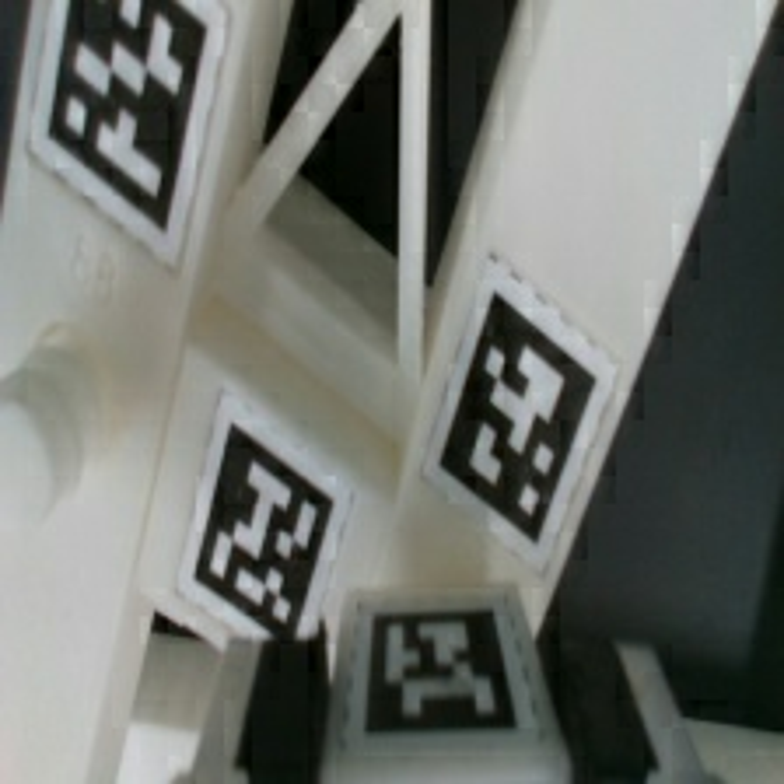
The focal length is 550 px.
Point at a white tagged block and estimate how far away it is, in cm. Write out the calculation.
Pixel: (526, 397)
Opposite edges: (449, 392), (591, 440)
Size in pixels = sqrt((591 - 449)^2 + (440 - 392)^2) = 150 px
Physical size: about 2.5 cm
Depth = focal length * physical size / size in pixels = 550 * 2.5 / 150 = 9.2 cm
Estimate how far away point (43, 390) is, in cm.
8.5
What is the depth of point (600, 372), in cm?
9.1
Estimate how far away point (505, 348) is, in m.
0.09
